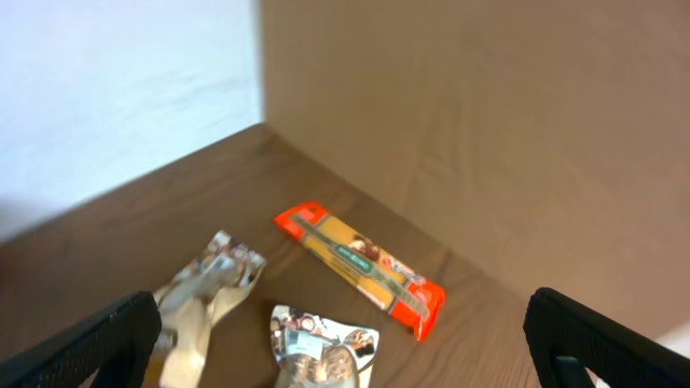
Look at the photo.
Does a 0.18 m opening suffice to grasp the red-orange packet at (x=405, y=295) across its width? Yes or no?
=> Yes.
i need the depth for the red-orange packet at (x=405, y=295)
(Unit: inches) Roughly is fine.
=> About 20 in.
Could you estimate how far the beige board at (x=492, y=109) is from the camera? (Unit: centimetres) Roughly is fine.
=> About 46 cm.
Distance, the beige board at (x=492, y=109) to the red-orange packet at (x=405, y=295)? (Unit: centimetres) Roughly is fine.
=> About 29 cm.
